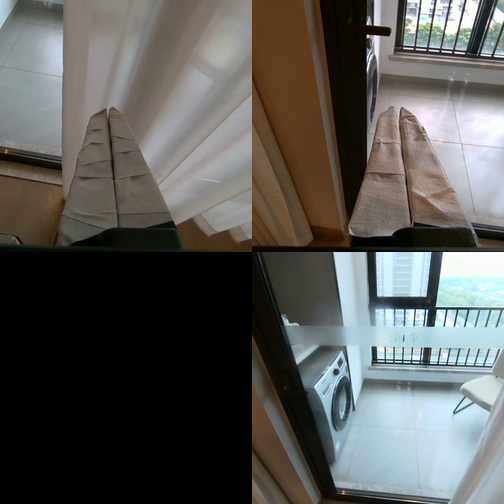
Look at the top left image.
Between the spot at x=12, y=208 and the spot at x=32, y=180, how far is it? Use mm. 160 mm
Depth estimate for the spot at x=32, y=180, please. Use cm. 109.4 cm
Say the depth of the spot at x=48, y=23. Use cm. 175.1 cm
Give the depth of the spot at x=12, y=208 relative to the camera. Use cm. 100.4 cm
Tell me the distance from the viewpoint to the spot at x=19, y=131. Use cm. 124.0 cm
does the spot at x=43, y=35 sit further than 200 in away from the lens no
